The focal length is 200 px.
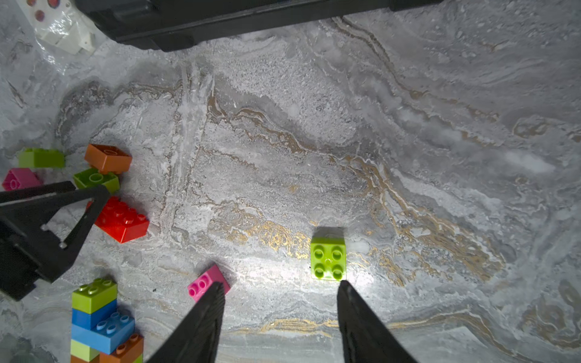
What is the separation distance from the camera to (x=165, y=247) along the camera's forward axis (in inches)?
9.94

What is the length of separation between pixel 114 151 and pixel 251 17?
223 mm

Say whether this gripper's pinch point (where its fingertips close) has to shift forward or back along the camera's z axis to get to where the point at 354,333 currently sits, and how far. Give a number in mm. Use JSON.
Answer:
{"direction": "back", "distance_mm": 20}

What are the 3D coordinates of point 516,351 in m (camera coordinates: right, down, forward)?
(0.196, 0.134, 0.169)

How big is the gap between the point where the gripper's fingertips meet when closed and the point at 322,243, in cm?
10.2

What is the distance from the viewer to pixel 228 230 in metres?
0.231

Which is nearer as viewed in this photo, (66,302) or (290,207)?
(290,207)

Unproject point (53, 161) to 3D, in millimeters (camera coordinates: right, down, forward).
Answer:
(-314, -20, 279)

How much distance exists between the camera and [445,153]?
17.7cm

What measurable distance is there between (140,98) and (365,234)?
301 millimetres

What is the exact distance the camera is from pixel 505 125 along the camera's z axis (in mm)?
166

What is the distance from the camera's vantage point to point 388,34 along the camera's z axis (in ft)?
0.609

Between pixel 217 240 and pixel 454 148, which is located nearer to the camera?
pixel 454 148

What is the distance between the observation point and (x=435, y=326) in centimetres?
18.3

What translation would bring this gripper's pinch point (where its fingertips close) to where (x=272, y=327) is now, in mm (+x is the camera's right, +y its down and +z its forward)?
(-10, 101, 126)

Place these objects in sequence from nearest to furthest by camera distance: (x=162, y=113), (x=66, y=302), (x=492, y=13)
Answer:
(x=492, y=13) < (x=162, y=113) < (x=66, y=302)

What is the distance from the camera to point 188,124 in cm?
23.9

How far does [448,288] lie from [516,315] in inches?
2.01

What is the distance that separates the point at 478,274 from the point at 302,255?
6.00 inches

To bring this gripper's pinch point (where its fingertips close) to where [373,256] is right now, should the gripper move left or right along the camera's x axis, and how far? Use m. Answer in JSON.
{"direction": "right", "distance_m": 0.087}

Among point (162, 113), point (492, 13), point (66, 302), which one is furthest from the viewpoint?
point (66, 302)

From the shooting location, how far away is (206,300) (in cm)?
8.0

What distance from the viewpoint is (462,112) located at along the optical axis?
173 mm

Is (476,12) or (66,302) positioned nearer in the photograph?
(476,12)

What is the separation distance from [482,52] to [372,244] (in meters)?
0.178

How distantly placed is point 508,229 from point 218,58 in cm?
31.1

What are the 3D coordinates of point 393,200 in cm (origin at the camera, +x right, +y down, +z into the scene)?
(10.4, 2.0, 18.9)
